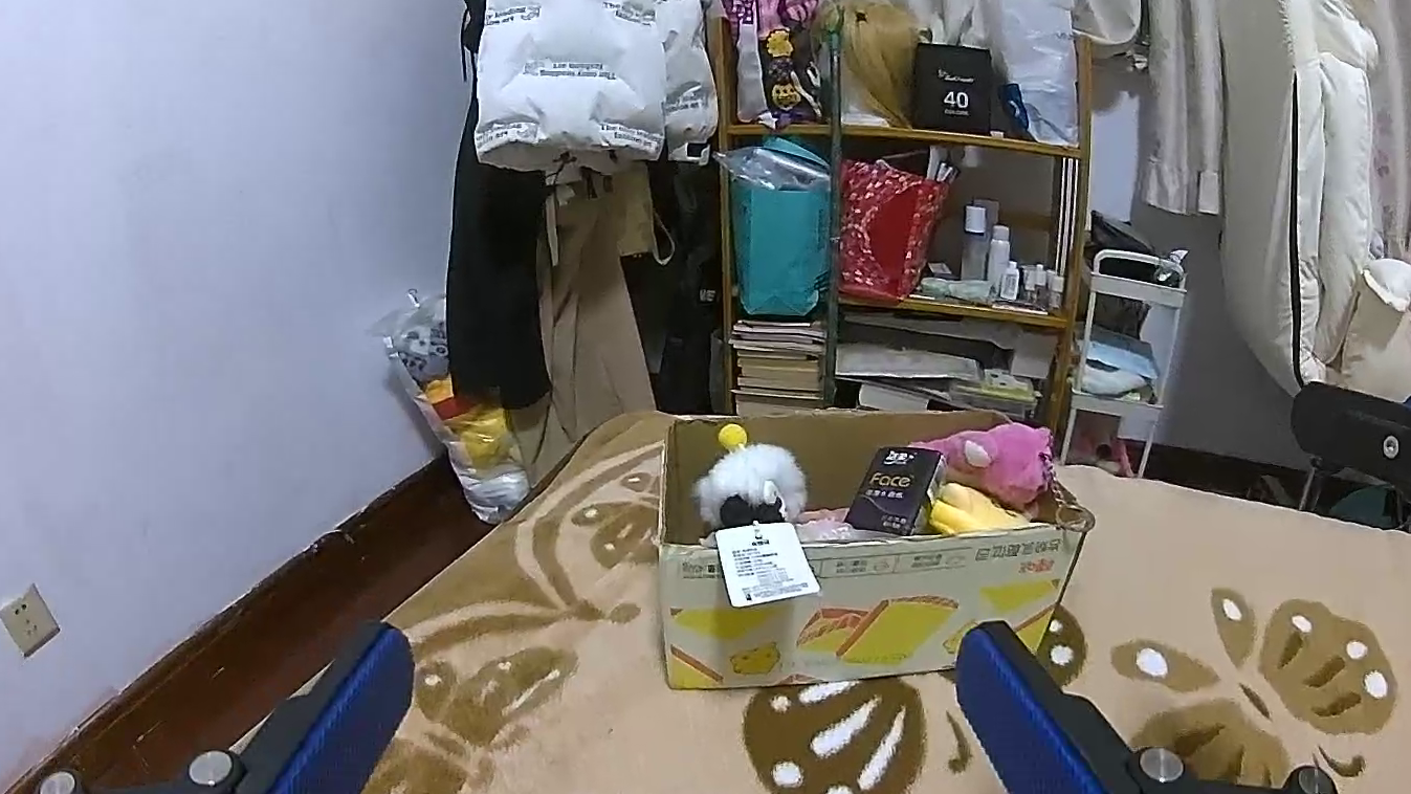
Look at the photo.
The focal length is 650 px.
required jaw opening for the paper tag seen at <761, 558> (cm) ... 4.0
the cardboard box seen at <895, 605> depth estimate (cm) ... 33.1
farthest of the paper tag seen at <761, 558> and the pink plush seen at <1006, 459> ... pink plush
